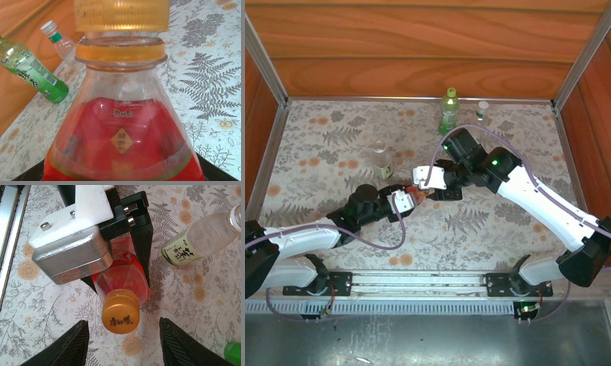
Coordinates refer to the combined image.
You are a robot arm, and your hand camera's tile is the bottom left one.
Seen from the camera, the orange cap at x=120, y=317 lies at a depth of 11 centimetres.
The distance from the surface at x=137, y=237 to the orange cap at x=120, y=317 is 7 centimetres.
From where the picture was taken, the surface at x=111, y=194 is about 8 centimetres away.
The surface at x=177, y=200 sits 41 centimetres from the camera.
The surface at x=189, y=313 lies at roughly 37 centimetres from the camera.
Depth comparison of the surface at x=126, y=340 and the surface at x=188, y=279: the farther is the surface at x=188, y=279.
